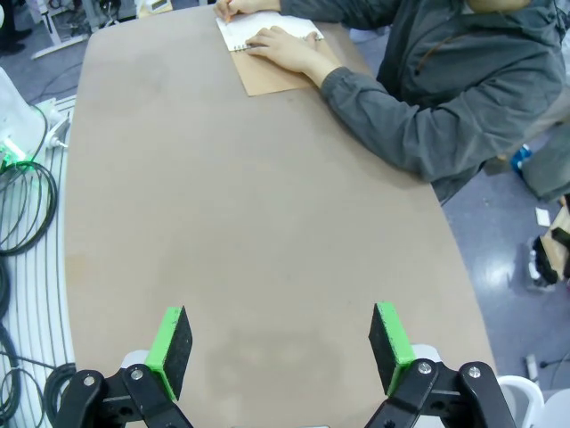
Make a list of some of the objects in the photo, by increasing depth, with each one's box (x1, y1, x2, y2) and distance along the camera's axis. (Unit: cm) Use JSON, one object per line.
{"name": "black cable coil", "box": [44, 363, 77, 425], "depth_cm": 43.9}
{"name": "black cable coil", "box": [0, 160, 58, 257], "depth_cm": 57.8}
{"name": "white spiral notebook", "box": [216, 12, 323, 52], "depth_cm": 60.5}

